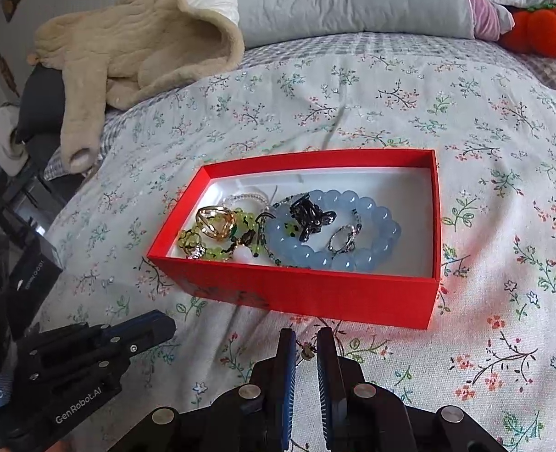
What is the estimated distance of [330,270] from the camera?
5.36 inches

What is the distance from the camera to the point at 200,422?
0.210 ft

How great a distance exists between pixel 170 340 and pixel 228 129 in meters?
0.33

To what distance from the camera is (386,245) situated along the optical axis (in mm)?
134

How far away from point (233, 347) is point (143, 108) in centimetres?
62.9

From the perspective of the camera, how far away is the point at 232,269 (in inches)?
5.78

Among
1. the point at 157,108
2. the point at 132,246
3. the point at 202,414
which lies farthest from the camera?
the point at 157,108

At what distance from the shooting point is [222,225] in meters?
0.19

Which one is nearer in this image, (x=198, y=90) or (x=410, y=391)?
(x=410, y=391)

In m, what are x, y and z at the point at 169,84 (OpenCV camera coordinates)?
(-0.250, -0.328, 0.556)

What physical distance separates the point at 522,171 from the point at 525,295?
0.417 ft

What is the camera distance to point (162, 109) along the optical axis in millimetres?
523

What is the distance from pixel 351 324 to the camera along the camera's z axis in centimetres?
15.4

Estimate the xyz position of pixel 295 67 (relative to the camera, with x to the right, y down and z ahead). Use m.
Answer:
(0.021, -0.251, 0.397)

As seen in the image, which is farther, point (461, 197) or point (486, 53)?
point (486, 53)

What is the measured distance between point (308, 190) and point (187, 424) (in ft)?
0.52

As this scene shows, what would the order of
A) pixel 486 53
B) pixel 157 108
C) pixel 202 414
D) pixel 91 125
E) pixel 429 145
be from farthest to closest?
pixel 91 125 → pixel 157 108 → pixel 486 53 → pixel 429 145 → pixel 202 414

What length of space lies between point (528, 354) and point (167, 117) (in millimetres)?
625

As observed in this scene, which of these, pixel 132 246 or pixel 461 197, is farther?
pixel 132 246

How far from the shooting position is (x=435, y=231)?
4.66 inches

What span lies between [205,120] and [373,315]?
44.2 cm

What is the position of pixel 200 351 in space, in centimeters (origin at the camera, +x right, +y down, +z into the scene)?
(-5.6, 8.6, 18.0)

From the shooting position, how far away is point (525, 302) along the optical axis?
118 millimetres
